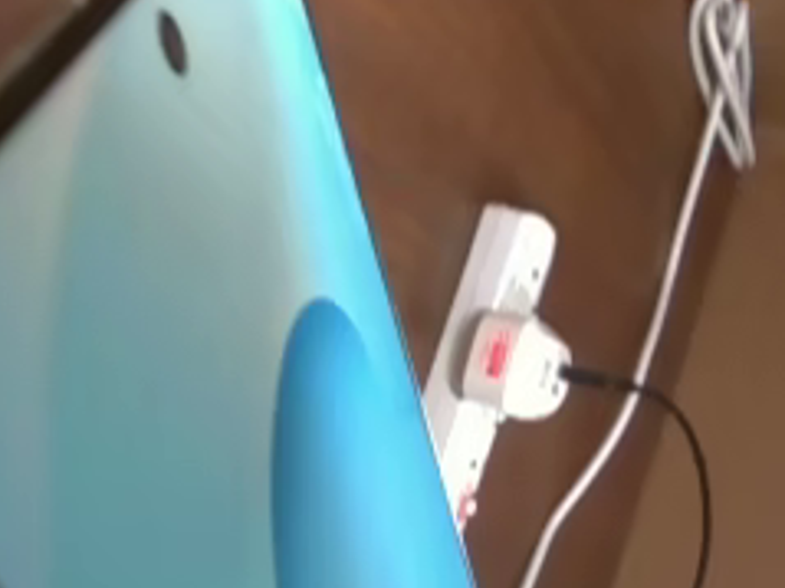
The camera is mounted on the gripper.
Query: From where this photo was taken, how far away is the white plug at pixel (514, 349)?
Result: About 0.515 m.
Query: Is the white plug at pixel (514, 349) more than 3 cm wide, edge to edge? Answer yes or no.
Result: Yes.
